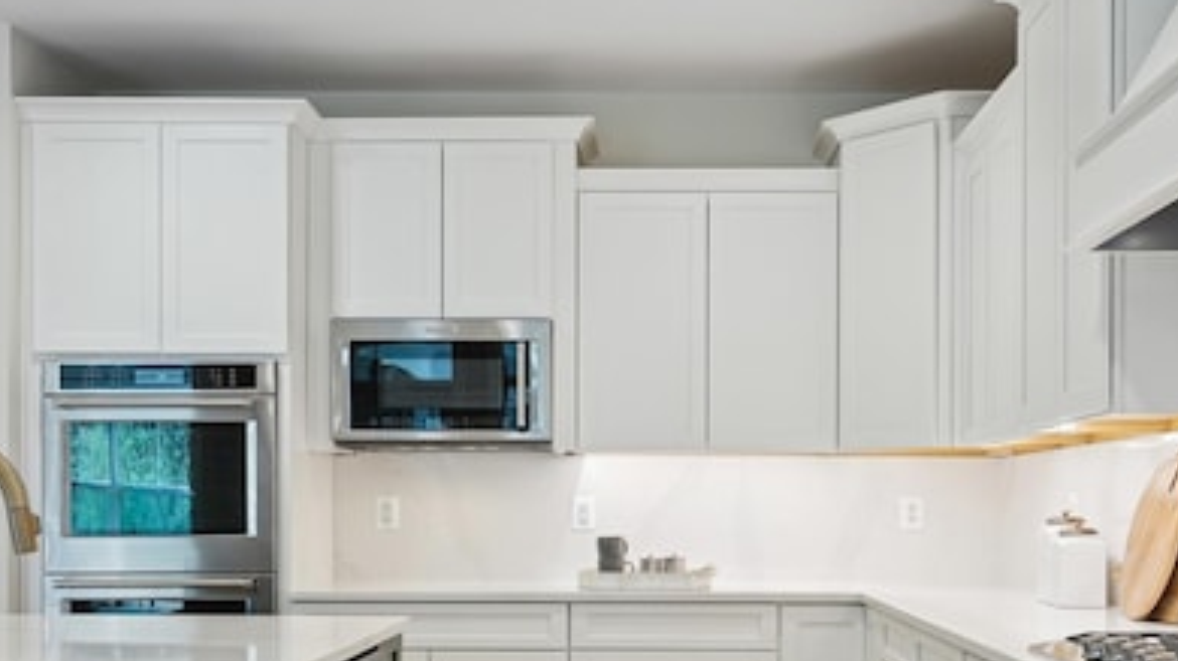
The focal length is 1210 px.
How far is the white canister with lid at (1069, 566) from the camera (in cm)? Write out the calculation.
Endpoints: (1071, 510), (1071, 609)
True span ~ 26.0 cm
Span in pixels = 609 - 510 = 99 px
Distance = focal length * true span / span in pixels = 1210 * 26.0 / 99 = 317.8 cm
